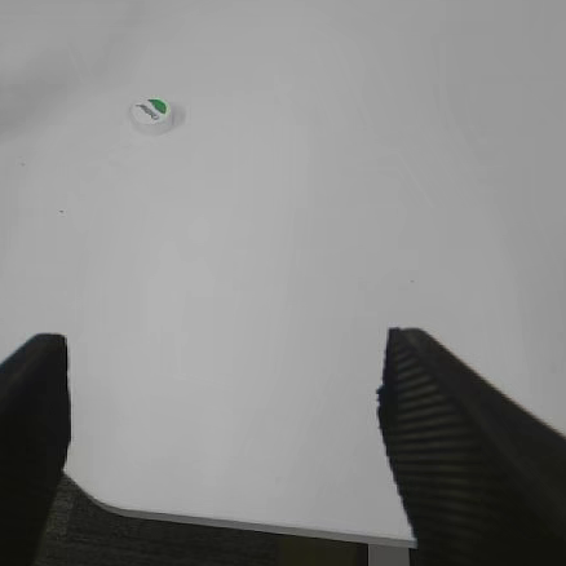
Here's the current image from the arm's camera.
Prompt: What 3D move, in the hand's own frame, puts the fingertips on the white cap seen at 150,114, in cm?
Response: 5.5 centimeters left, 3.8 centimeters down, 39.7 centimeters forward

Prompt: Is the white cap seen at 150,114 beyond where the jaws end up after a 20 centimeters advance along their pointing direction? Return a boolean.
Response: True

